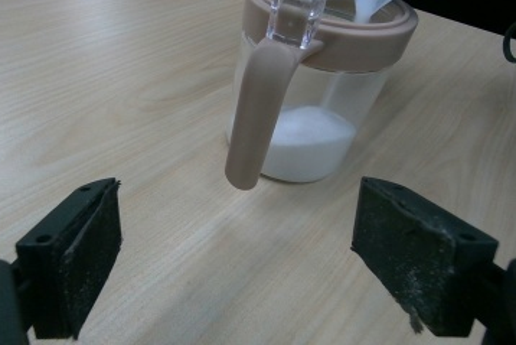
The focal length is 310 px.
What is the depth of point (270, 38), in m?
0.12
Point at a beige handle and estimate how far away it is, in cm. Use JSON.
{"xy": [276, 58], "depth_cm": 11.6}
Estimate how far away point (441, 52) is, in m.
0.35
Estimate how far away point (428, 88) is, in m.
0.29
